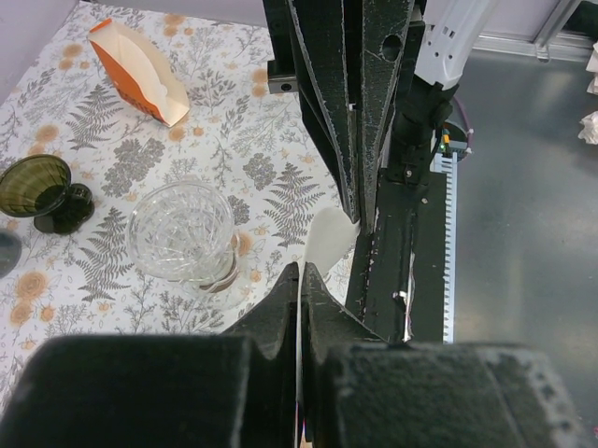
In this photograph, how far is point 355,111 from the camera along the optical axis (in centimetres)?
15.5

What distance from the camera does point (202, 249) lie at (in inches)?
14.03

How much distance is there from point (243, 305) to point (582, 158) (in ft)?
2.07

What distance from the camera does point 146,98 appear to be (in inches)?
24.36

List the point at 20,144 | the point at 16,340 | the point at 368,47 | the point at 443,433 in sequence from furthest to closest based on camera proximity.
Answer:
the point at 20,144 > the point at 16,340 > the point at 368,47 > the point at 443,433

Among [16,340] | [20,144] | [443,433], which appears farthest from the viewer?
[20,144]

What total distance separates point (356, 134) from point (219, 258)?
0.788ft

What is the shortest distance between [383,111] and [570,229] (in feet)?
1.91

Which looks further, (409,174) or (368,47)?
(409,174)

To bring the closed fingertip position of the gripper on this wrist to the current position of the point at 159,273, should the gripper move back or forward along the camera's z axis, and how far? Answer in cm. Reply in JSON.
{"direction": "forward", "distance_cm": 19.5}

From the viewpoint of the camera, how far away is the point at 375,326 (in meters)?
0.52

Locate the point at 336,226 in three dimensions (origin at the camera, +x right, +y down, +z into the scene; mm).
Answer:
(15, 1, 169)

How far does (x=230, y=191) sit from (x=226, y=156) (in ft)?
0.24

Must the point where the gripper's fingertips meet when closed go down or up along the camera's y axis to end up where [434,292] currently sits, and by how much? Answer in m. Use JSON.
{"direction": "down", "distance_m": 0.079}

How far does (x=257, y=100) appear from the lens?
0.69m

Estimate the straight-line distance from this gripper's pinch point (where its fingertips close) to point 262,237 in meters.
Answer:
0.43

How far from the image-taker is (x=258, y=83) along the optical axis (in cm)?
71.3

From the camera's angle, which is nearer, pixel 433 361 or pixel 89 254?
pixel 433 361

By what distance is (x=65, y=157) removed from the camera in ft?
2.10

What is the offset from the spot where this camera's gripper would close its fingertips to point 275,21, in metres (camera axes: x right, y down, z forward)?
(-0.011, -0.109, 0.011)

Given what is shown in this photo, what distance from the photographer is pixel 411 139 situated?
23.99 inches

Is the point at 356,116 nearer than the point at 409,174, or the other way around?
the point at 356,116

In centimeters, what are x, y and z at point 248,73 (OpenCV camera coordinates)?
(-11.2, -30.2, 72.5)

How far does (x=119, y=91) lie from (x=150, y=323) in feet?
1.43

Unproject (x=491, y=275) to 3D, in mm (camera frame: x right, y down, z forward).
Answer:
(281, 76, 547)

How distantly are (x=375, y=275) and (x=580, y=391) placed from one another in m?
0.30

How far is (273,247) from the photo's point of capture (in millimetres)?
569
